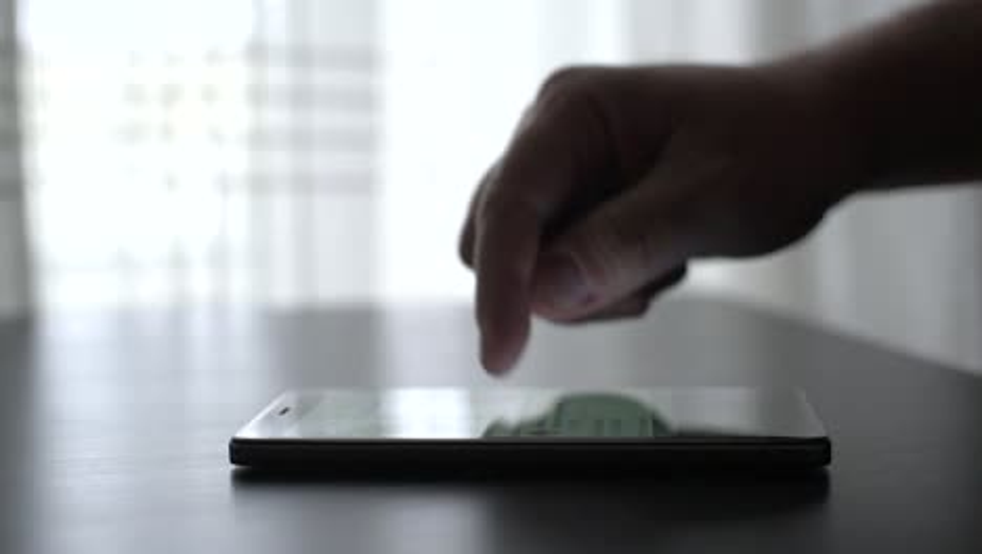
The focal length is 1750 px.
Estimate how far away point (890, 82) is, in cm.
54.9
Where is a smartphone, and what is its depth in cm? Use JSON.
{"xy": [536, 431], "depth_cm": 42.9}
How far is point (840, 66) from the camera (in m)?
0.552
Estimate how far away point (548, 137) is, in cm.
53.0
